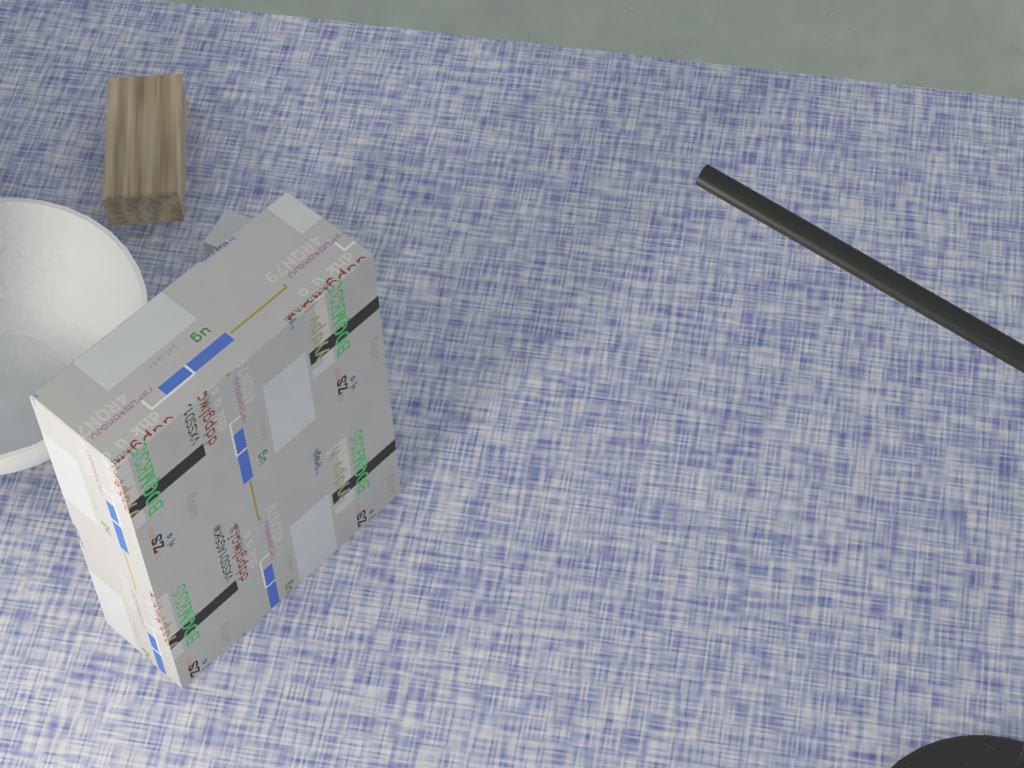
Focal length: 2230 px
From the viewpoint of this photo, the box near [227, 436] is 1.1 meters away.
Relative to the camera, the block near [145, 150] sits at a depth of 1.4 meters.
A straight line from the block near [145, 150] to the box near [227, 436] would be 0.4 meters long.
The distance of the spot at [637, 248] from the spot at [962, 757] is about 0.4 meters.
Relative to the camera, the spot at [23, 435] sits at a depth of 1.3 meters.
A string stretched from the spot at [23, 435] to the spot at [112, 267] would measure 0.1 meters.
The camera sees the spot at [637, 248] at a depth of 1.3 meters.
